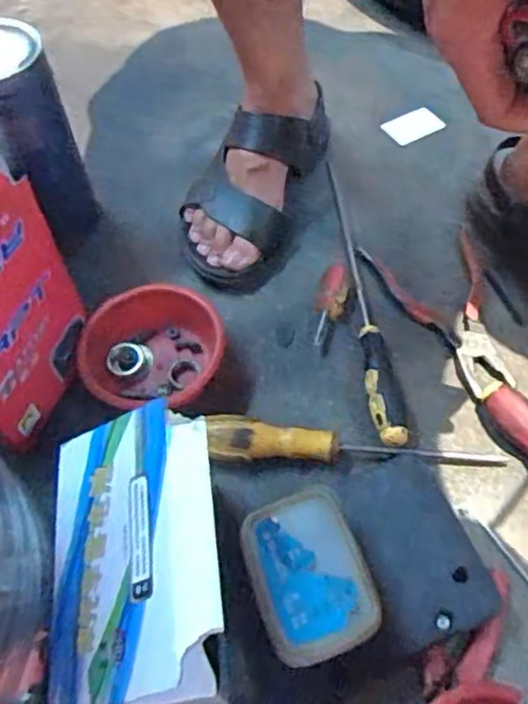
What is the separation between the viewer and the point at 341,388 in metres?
0.565

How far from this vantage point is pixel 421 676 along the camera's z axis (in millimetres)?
447

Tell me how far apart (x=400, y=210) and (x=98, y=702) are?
51.8 cm

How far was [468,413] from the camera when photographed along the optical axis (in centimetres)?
55.3

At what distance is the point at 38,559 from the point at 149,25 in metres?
0.776

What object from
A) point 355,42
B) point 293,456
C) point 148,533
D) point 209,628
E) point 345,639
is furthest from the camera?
point 355,42

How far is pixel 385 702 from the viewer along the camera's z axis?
44.3cm

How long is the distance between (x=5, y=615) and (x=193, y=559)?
129mm

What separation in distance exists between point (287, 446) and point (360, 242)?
0.245m

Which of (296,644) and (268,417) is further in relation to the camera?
(268,417)

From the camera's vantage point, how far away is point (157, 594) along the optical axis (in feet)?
1.160

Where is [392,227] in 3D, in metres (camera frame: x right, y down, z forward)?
(0.136, -0.131, 0.668)

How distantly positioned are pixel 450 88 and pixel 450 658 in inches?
24.54

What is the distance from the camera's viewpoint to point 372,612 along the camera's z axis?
0.415 metres

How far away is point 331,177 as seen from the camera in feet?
2.338

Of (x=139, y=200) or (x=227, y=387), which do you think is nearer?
(x=227, y=387)

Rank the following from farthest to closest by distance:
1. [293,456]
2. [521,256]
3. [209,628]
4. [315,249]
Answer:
[315,249] > [521,256] > [293,456] > [209,628]

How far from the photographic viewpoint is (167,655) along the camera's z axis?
334 mm

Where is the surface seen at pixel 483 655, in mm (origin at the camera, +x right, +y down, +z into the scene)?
(152, 206, 452)

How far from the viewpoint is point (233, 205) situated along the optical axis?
2.096ft

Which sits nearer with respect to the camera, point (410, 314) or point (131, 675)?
point (131, 675)

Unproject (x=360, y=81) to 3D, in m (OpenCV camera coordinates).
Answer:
(0.127, -0.351, 0.816)

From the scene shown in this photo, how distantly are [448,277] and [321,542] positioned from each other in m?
0.310
